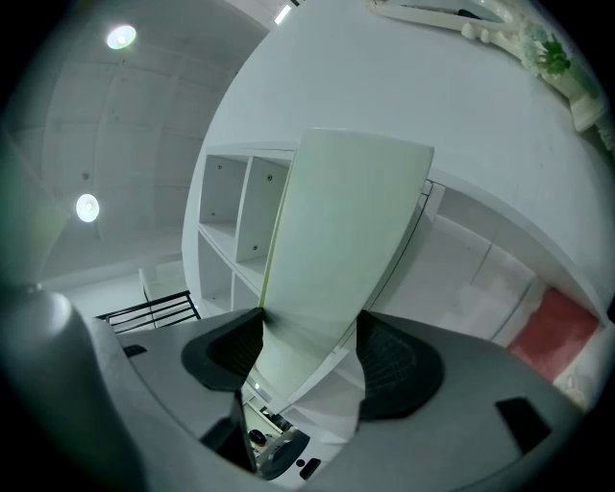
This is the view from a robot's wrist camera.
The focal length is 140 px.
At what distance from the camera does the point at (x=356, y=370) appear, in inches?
17.7 in or so.

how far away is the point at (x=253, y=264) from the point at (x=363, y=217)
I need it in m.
Somewhere around 0.344 m.

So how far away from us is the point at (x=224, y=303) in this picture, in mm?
Maybe 658 mm.

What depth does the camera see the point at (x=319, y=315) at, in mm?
It's roughly 77 mm from the lens.

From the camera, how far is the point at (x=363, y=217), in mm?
Approximately 61 mm.

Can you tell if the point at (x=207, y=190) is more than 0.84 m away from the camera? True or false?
False.

